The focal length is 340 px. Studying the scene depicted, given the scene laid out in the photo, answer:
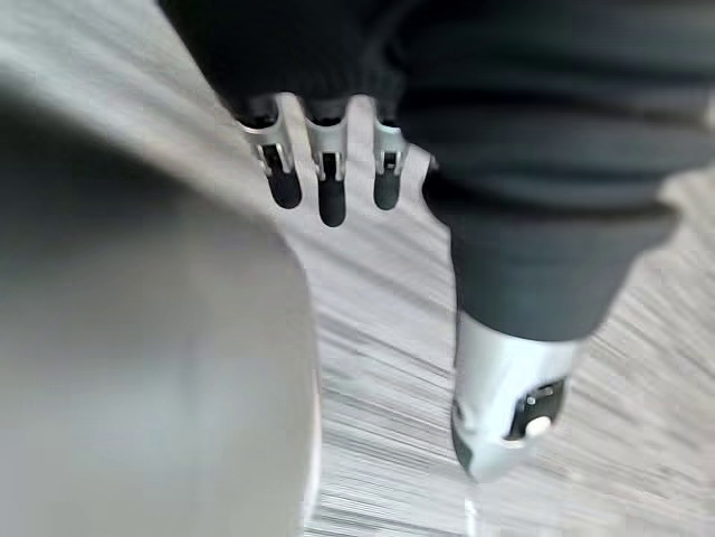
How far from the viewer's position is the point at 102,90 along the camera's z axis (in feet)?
1.561

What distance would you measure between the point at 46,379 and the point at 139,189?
2.78 inches

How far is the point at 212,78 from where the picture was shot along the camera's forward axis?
0.221ft

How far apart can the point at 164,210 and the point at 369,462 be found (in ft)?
1.953

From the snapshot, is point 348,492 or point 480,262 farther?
point 348,492

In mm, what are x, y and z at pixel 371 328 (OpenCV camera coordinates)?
(7, 94, 629)

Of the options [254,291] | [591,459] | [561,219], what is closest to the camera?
[561,219]

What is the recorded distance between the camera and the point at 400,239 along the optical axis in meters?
0.677

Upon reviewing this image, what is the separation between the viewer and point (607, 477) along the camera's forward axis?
906mm

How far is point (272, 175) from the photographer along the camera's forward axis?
0.523ft

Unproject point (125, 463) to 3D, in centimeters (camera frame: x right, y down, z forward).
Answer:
(-7.3, 5.6, 10.1)

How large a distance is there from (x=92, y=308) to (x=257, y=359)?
5.8 centimetres

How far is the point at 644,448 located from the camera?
1.003 metres

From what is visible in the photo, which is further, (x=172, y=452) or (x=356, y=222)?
(x=356, y=222)

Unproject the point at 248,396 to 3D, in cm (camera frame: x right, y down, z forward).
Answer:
(-4.7, 4.6, 13.3)

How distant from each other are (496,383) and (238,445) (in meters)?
0.107

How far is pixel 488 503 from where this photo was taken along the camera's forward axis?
71.6 cm

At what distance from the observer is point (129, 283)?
11.4cm

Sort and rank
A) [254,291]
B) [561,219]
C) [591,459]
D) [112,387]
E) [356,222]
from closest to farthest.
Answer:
1. [561,219]
2. [112,387]
3. [254,291]
4. [356,222]
5. [591,459]

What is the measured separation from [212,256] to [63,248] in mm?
46

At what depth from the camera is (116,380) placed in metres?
0.103

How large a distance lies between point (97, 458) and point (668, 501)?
5.030 ft

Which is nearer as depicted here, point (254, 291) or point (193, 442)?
point (193, 442)
